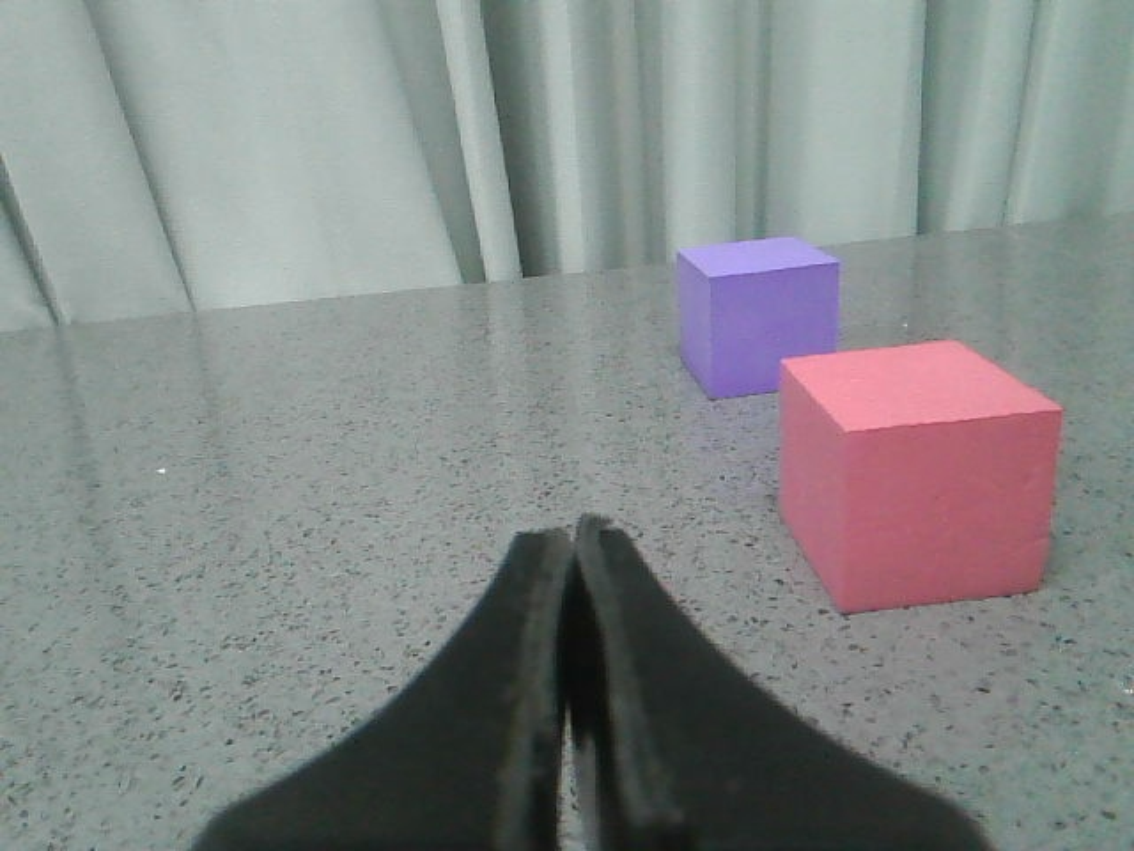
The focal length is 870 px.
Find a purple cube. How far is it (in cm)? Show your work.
Location: (755, 314)
Edges: (678, 323), (839, 310)
Apparent size = sqrt((839 - 678)^2 + (323 - 310)^2) = 162 px
Actual size: about 8.0 cm
Distance from the camera = focal length * actual size / apparent size = 870 * 8.0 / 162 = 43.0 cm
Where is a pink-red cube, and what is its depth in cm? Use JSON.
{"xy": [913, 470], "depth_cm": 23.7}
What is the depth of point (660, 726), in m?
0.07
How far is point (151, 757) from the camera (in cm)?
22.3
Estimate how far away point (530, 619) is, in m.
0.09
